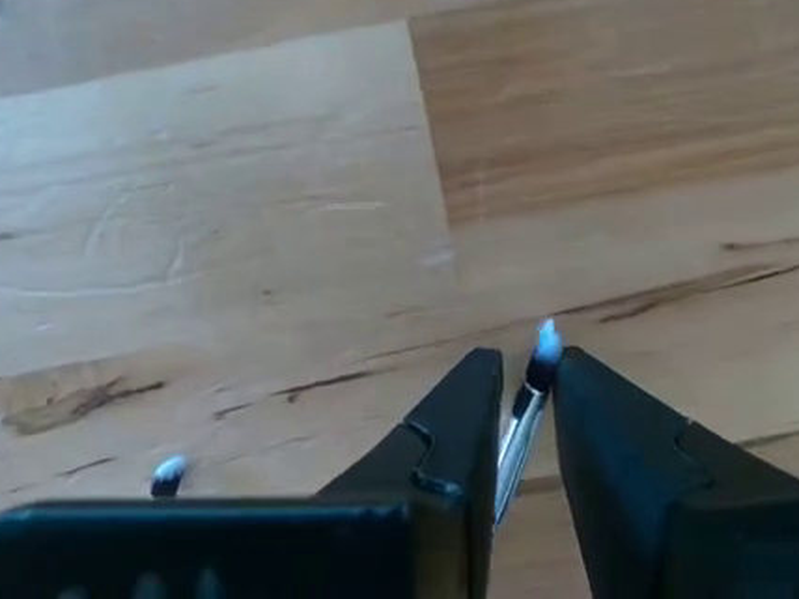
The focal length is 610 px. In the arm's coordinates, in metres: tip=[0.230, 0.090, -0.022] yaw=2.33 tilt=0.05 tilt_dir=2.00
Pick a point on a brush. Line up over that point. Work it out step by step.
Brush: pixel (516, 441)
Where the gripper would land: (534, 368)
Error right in the picture ~ -0.004 m
Error up in the picture ~ -0.006 m
Picture right, in the arm's axes = (cos(yaw), sin(yaw)) = (cos(2.33), sin(2.33)) = (-0.688, 0.725)
Picture up, in the arm's axes = (-sin(yaw), cos(yaw)) = (-0.725, -0.688)
Move = error right * picture right + error up * picture up = -0.004 * (-0.688, 0.725) + (-0.006) * (-0.725, -0.688) = (0.007, 0.001) m
Target = tip + move = (0.230, 0.090) + (0.007, 0.001) = (0.237, 0.091) m
Distance to move = sqrt(0.007**2 + 0.001**2) = 0.007 m
Lined up already (within 0.02 m)? 0.007 < 0.02, so yes
